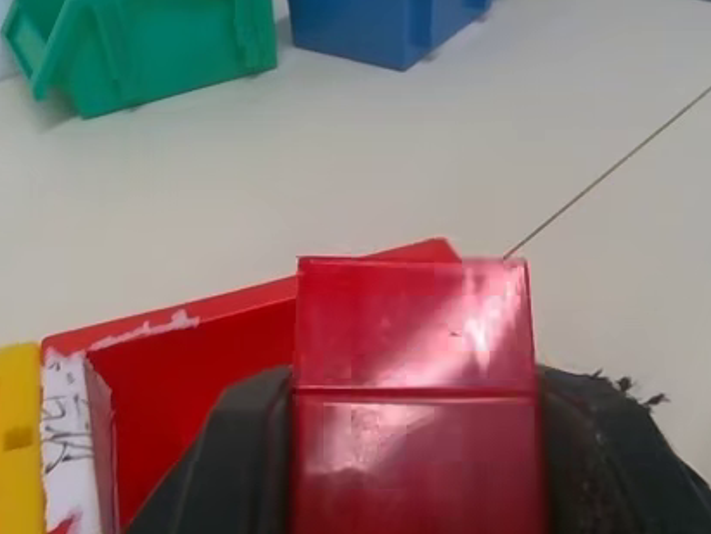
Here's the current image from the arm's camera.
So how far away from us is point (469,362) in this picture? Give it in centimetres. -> About 8.5 cm
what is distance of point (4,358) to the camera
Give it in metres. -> About 0.178 m
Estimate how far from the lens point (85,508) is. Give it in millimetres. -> About 139 mm
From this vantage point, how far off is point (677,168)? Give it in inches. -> About 15.8 in
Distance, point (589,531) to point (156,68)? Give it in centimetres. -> About 48.4 cm
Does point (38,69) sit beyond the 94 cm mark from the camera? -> No
